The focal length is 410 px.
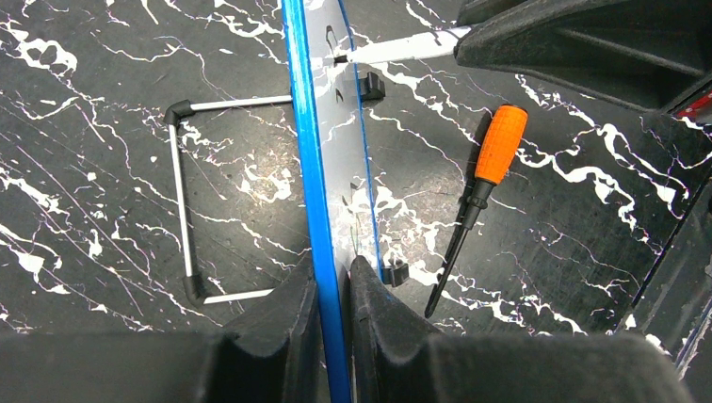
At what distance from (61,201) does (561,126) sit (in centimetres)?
41.4

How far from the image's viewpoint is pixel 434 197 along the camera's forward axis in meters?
0.343

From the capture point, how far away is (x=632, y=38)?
0.458 ft

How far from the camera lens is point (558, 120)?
1.175ft

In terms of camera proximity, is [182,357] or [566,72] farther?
[566,72]

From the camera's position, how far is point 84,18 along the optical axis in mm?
306

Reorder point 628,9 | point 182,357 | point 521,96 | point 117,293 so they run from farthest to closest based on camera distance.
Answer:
point 521,96, point 117,293, point 628,9, point 182,357

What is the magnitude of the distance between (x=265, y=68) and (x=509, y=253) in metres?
0.256

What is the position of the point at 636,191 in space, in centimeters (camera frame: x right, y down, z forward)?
(24.9, -0.9, 36.8)

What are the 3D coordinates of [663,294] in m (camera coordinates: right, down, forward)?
(0.278, 0.084, 0.371)

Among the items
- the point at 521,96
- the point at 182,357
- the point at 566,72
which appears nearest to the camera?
the point at 182,357

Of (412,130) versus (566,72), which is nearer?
(566,72)

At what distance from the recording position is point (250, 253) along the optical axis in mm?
322

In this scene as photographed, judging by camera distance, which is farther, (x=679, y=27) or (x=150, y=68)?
(x=150, y=68)

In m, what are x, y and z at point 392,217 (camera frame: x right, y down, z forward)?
(0.030, 0.013, 0.338)

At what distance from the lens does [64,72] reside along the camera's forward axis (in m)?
0.304

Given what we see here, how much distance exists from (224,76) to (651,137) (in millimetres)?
373

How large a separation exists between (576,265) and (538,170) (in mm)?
90

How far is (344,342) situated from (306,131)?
0.058 meters

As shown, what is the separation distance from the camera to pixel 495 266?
13.77 inches

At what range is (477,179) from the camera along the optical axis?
338 mm

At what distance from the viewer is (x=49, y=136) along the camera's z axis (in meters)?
0.302

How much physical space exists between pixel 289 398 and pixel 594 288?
0.376 m
